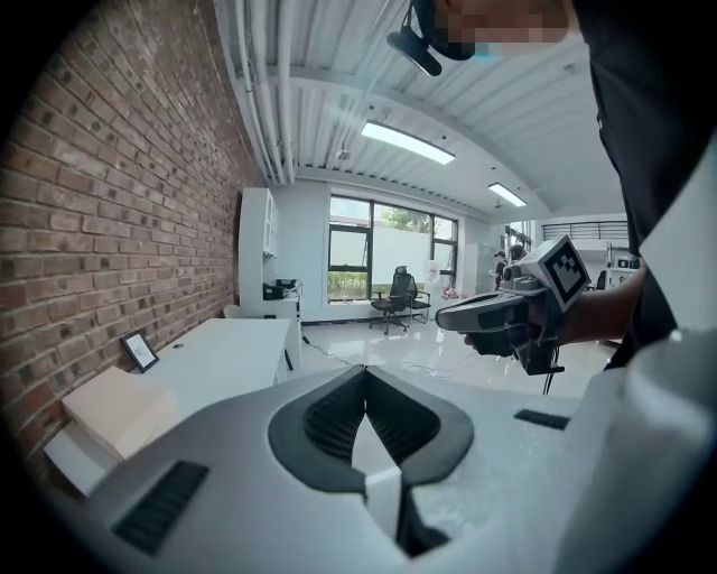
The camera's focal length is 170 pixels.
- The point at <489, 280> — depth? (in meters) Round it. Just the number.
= 3.9
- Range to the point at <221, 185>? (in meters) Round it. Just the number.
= 1.0
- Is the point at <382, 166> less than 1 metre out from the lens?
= no
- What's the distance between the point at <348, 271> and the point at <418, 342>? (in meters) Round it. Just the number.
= 1.9
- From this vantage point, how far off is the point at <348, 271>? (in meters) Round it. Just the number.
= 3.4
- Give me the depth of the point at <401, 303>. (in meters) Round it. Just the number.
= 3.0
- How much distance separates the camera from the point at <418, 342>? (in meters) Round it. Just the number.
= 2.5
